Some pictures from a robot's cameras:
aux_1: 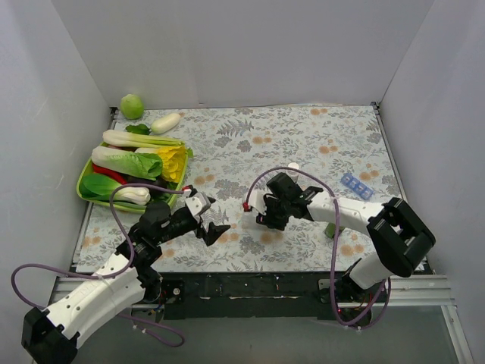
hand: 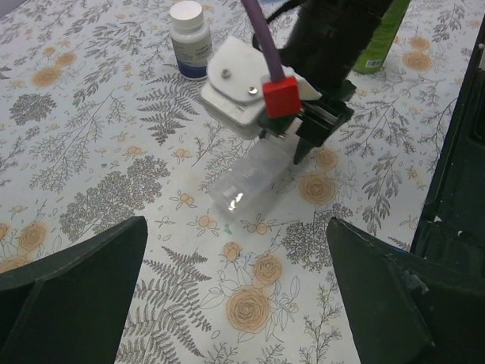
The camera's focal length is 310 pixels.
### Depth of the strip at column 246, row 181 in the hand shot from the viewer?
The range from the camera to the strip at column 246, row 181 in the hand shot is 12.7 inches.

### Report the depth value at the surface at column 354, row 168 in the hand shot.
The surface at column 354, row 168 in the hand shot is at a depth of 13.9 inches.

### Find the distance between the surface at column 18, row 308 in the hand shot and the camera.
The estimated depth of the surface at column 18, row 308 in the hand shot from the camera is 2.5 inches.

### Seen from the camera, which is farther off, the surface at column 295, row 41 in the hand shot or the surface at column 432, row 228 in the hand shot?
For the surface at column 295, row 41 in the hand shot versus the surface at column 432, row 228 in the hand shot, the deeper object is the surface at column 432, row 228 in the hand shot.

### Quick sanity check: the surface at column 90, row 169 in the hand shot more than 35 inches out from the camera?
Nope

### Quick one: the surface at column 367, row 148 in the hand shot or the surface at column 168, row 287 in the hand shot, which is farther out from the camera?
Between the surface at column 367, row 148 in the hand shot and the surface at column 168, row 287 in the hand shot, the one that lies farther from the camera is the surface at column 367, row 148 in the hand shot.

